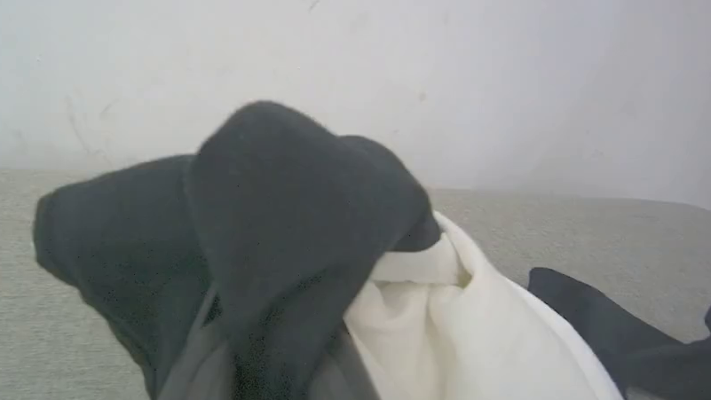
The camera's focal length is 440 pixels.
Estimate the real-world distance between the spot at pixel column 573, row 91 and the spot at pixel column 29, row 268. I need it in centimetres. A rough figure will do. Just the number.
61
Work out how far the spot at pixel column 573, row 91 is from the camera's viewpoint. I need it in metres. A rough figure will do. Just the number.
0.59
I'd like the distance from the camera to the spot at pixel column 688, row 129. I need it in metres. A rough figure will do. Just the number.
0.69
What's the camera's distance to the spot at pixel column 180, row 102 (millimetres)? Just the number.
452
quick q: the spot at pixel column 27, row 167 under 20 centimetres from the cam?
No
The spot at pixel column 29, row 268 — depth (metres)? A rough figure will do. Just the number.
0.23
